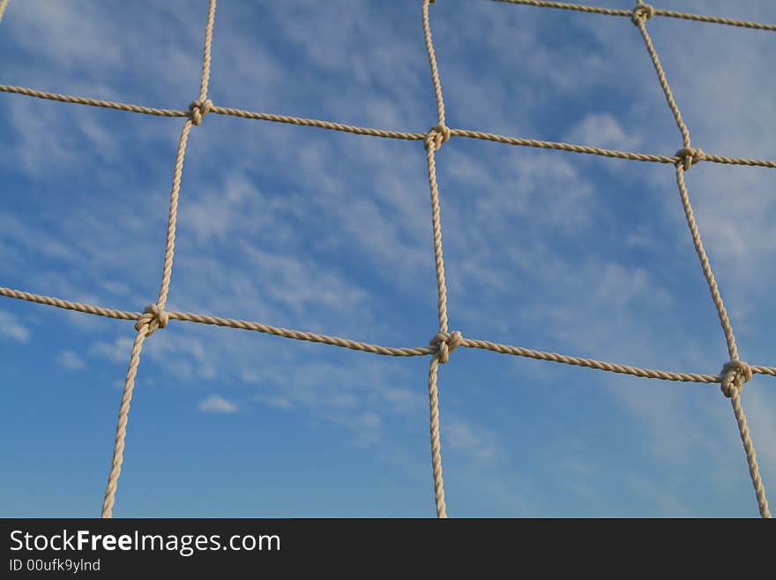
distance from camera to the horizontal rope at x=302, y=335? Use centimetres.
45.8 cm
20 cm: is the vertical rope at x=705, y=265 farther than that from the camera? (Y/N)
Y
Distance between the vertical rope at x=705, y=265 and the horizontal rope at x=302, y=335 please
Use centimetres.
20.1 cm
